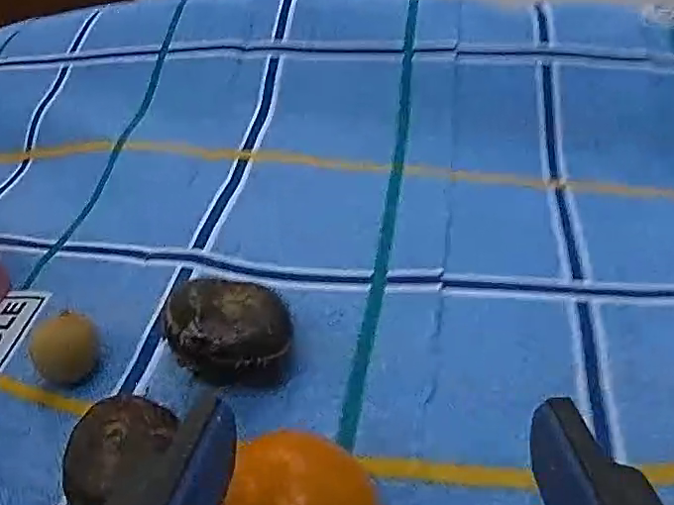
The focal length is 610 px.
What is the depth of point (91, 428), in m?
0.15
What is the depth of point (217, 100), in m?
0.33
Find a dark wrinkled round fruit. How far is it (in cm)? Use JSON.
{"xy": [226, 331], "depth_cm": 18.0}
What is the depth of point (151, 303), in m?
0.22
